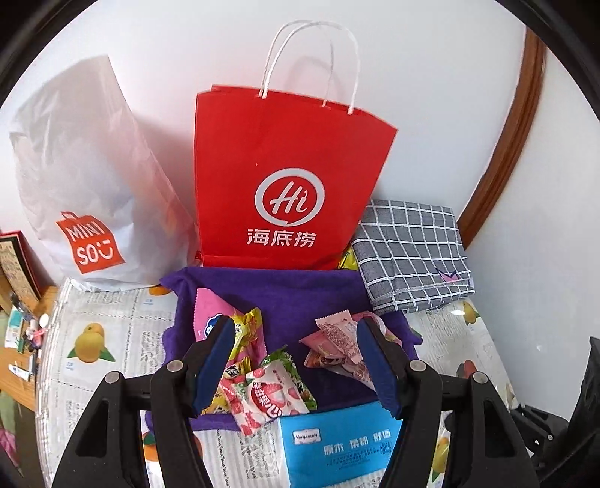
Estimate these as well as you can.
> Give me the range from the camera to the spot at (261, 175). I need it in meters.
0.240
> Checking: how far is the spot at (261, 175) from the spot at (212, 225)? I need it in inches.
3.7
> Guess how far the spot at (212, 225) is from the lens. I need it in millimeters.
280
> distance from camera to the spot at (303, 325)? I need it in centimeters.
32.8
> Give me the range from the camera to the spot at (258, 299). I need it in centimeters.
33.9
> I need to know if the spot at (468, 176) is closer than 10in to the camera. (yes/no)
No
